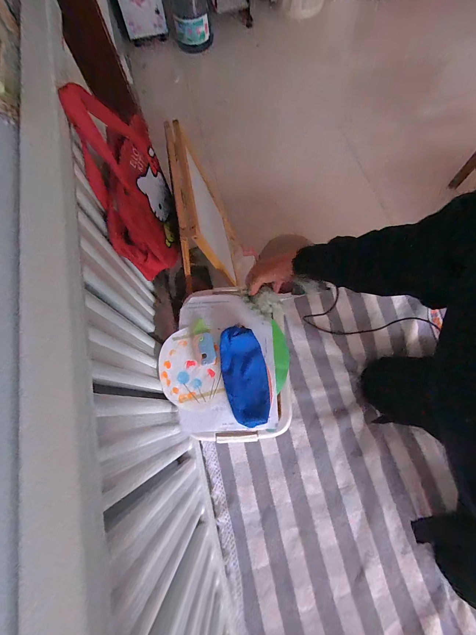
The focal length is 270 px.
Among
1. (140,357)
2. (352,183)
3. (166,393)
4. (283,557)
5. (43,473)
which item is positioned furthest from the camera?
(352,183)

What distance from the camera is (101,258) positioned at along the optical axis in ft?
1.36

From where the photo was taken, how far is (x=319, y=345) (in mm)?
783

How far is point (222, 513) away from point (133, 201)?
0.73m

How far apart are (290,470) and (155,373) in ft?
1.44

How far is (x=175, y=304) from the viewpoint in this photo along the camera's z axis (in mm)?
953

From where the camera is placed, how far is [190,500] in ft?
1.88

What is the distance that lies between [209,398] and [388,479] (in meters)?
0.51

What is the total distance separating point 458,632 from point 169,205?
1.12 metres

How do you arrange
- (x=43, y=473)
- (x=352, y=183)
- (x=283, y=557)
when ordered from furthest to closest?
(x=352, y=183)
(x=283, y=557)
(x=43, y=473)

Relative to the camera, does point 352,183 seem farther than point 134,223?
Yes

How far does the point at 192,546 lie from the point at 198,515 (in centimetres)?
7.3

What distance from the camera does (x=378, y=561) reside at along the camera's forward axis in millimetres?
627

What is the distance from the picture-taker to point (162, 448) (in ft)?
1.58

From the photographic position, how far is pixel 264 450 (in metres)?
0.71

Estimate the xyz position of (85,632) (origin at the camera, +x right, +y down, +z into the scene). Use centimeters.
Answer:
(-10.7, 22.0, 18.7)

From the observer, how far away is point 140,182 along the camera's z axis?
1.708ft

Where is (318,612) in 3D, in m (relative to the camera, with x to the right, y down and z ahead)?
(0.181, 0.658, 0.600)

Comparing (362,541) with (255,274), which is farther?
(362,541)

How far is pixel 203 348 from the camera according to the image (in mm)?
571

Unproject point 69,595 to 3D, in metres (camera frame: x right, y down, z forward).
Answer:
(-0.122, 0.202, 0.195)

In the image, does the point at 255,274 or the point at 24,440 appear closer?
the point at 24,440

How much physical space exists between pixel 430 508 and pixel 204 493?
545 millimetres
